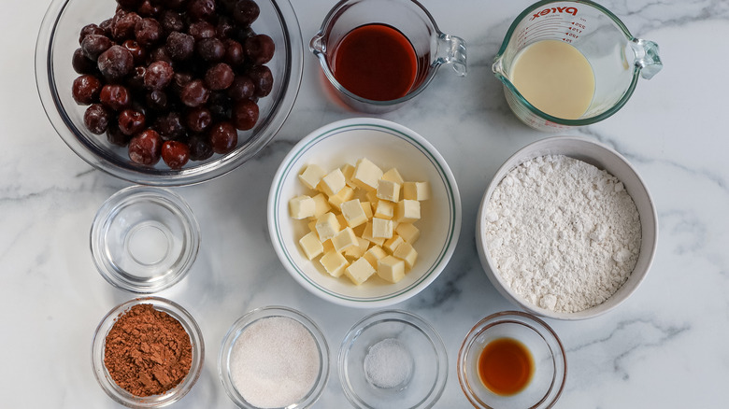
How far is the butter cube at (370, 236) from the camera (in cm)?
66.9
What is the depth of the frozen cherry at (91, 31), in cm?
62.3
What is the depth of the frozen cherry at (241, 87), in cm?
61.7
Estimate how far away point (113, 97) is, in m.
0.605
